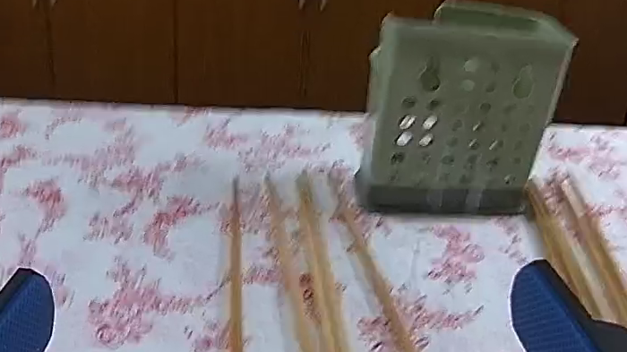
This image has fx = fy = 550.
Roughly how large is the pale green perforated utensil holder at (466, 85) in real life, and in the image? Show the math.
Real size ≈ 15.5 cm
Edges: (453, 212), (478, 4)
Size in the image = √((478 − 453)² + (212 − 4)²) = 209 px
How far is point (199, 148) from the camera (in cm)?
46.0
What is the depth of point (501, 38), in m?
0.334
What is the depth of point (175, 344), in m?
0.271
